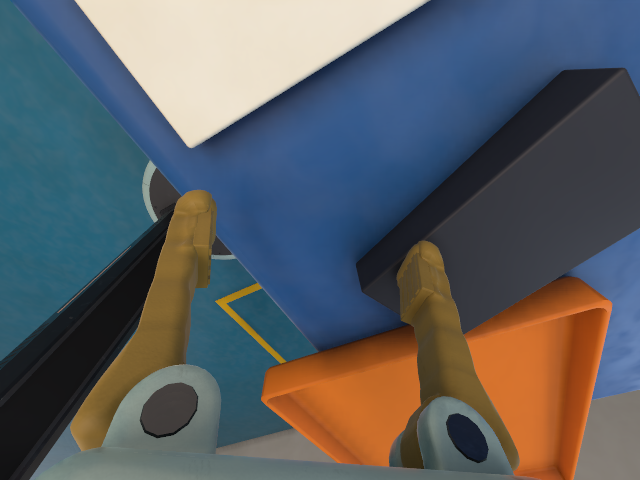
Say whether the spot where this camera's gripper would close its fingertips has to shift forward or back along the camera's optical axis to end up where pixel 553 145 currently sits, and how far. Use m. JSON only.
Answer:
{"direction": "back", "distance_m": 0.023}

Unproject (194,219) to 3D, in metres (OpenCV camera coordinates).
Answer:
(-0.051, -0.008, 0.103)

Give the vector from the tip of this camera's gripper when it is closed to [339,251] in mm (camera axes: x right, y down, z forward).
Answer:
(16, 8, 42)

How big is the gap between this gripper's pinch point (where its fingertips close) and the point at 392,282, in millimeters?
57

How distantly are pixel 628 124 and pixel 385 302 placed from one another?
139 mm

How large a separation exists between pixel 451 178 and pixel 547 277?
0.087m

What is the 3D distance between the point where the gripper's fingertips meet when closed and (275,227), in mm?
41

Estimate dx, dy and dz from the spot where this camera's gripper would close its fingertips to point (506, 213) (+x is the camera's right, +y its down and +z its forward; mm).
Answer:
(99, -13, -6)

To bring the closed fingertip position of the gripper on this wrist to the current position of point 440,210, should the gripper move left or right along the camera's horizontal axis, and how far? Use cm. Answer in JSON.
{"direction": "right", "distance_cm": 6.9}

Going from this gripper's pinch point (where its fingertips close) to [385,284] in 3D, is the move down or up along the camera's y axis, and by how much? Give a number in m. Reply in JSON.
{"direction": "down", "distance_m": 0.028}

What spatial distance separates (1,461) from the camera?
0.996 feet

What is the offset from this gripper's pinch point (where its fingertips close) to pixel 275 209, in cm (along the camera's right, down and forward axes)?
(-2.6, -1.9, 2.3)

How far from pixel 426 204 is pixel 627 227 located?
10.4cm

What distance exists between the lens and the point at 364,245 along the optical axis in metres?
0.175

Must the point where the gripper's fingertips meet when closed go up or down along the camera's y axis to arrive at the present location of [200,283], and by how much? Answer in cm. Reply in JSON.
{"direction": "down", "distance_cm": 1.8}

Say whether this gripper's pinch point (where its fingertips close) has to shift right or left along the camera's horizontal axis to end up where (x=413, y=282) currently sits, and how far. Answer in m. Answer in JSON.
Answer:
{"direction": "right", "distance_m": 0.046}

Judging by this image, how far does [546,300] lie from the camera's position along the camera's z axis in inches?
7.23

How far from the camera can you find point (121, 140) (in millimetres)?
882

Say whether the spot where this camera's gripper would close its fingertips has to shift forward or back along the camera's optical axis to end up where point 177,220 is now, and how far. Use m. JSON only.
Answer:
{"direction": "back", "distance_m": 0.034}

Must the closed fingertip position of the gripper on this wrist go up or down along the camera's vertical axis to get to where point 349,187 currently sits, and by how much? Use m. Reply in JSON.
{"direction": "up", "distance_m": 0.031}
